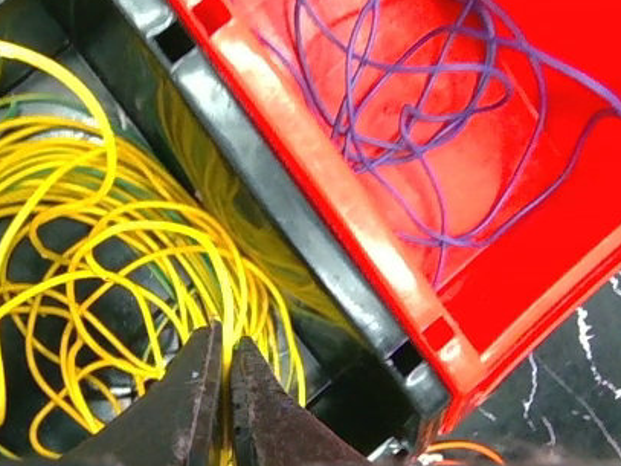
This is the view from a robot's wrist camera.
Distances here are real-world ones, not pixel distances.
* **distance point <473, 0> to point <510, 407>:** 15.1 cm.
* **point <145, 225> depth from viewpoint:** 19.3 cm.
* **estimated depth of point <312, 208>:** 14.9 cm.
* **closer one (point <510, 407>, point <222, 23>):** Point <222, 23>.
* **farther item, point <618, 213> vs point <20, 368>:** Point <618, 213>.
